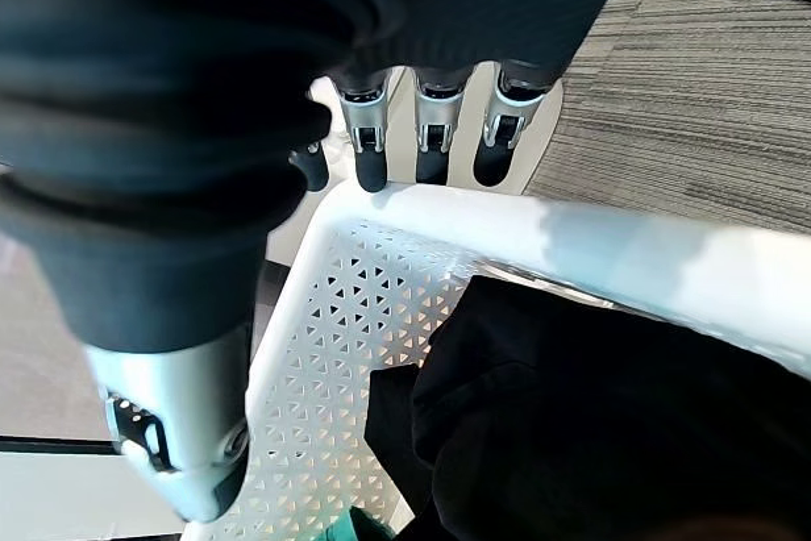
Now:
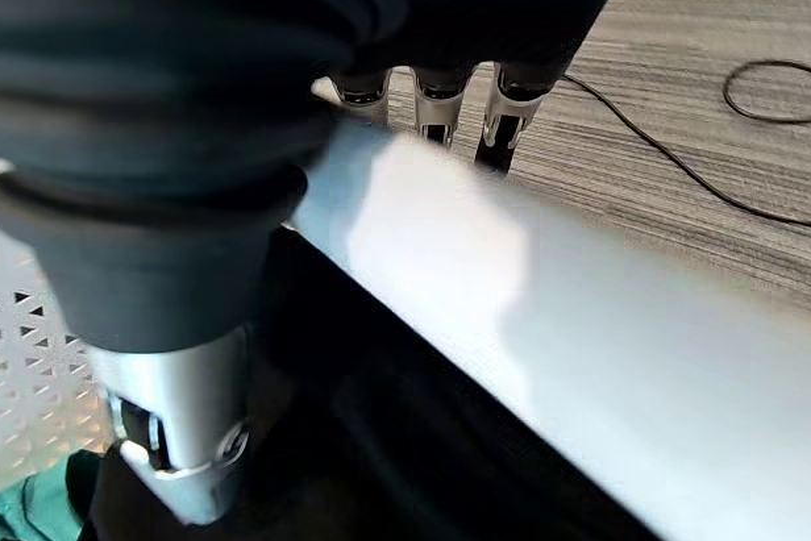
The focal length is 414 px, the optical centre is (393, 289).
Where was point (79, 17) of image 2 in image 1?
on the gripper
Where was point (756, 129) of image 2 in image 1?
out of view
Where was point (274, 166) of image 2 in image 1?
on the gripper
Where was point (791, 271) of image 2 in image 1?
out of view
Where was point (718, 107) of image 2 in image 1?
out of view
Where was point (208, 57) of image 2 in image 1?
on the gripper
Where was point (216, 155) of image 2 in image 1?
on the gripper
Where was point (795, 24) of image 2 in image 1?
out of view
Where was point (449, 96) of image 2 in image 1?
on the gripper
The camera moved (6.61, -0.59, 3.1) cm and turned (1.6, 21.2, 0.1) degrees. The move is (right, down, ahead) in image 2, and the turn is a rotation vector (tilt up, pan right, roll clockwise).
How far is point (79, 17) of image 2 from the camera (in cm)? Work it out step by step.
Match in image 1: it moves with the camera, so can't triangulate
Depth by eye: about 4.0 cm
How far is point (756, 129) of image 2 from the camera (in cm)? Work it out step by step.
Match in image 1: out of view, so can't triangulate
Depth by eye: about 52.4 cm
